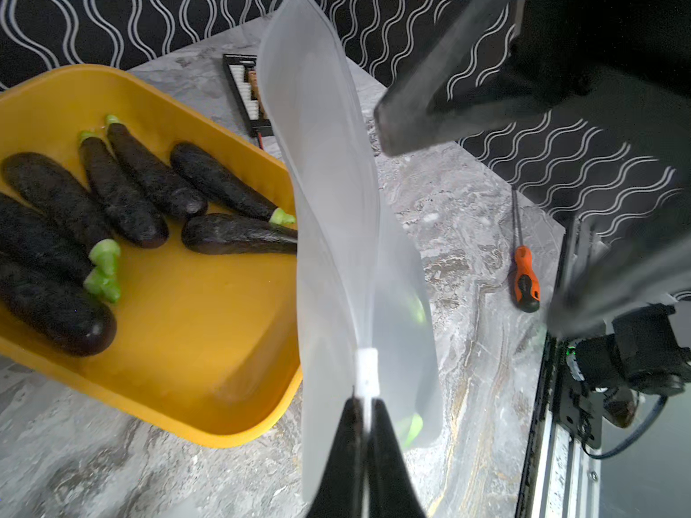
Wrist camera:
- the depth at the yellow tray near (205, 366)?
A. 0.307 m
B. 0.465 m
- A
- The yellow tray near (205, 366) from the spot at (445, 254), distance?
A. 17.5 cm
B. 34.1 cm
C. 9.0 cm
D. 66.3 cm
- B
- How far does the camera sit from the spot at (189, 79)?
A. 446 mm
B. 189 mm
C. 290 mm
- A
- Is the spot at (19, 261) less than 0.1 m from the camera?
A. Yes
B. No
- B
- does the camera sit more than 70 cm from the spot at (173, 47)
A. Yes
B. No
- B
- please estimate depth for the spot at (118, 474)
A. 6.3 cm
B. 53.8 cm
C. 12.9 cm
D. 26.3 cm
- D
